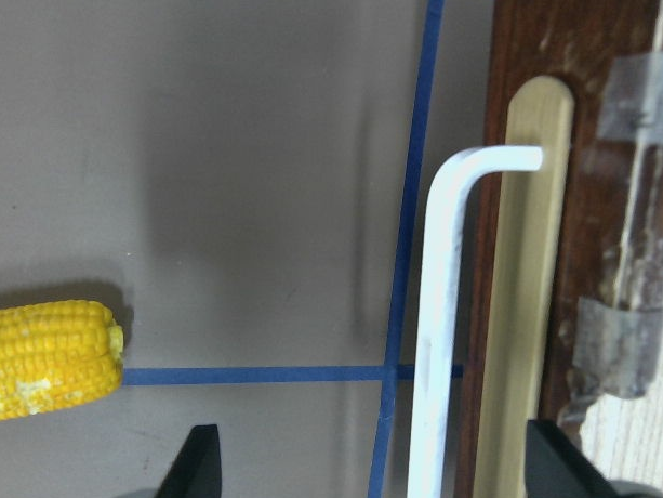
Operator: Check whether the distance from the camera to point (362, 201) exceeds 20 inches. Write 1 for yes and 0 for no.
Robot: 0
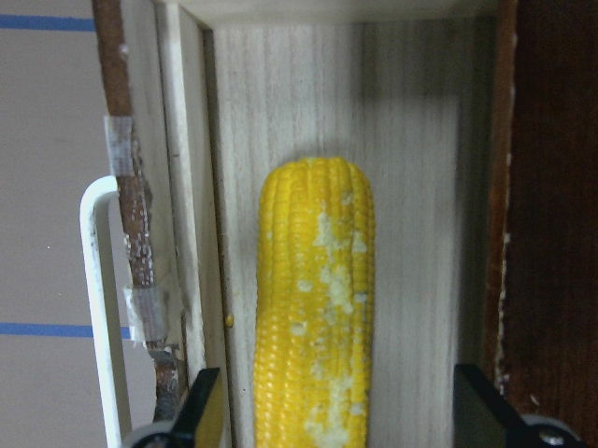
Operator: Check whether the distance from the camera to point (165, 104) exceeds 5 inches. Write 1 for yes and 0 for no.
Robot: 1
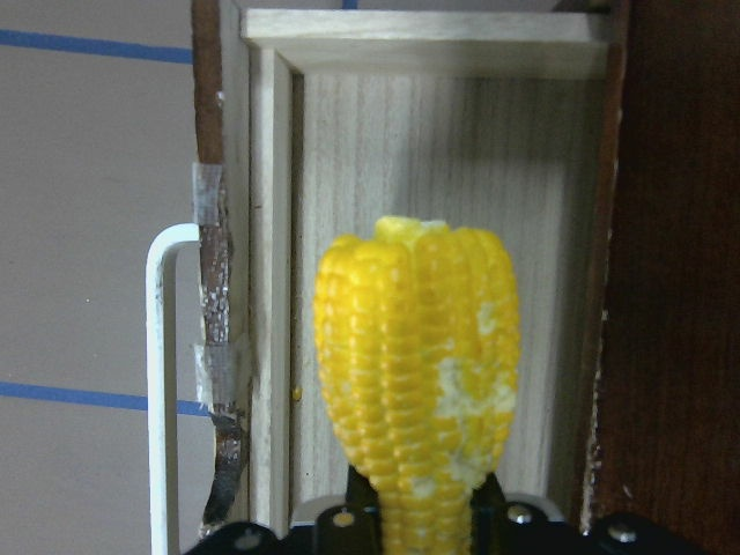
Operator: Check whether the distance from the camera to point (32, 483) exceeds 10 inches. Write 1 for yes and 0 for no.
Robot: 1
